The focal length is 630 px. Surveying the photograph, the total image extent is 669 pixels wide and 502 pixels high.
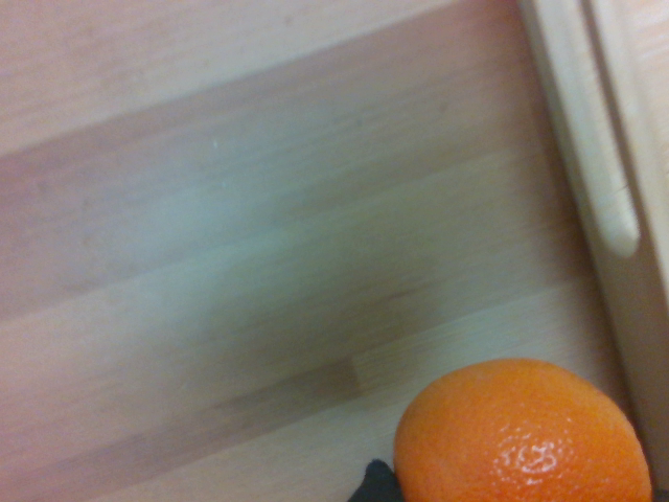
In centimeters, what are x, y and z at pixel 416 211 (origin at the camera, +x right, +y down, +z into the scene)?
(2.4, -1.0, 19.0)

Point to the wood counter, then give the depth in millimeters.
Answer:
[261,263], 188 millimeters

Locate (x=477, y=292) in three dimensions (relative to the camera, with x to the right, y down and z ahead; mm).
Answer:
(43, 14, 194)

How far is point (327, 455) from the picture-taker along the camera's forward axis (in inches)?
7.71

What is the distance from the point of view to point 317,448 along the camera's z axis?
0.195 meters

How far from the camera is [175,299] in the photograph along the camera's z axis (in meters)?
0.187

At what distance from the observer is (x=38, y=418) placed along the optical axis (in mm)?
187

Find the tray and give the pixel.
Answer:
(591, 146)

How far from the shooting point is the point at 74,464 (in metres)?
0.189

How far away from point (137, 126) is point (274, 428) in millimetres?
98

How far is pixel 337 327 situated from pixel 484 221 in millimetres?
55

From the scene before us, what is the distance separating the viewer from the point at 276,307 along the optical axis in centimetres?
19.0

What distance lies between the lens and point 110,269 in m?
0.184

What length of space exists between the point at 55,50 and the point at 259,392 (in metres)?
0.113

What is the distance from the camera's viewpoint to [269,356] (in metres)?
0.191

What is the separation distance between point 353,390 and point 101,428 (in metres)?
0.075
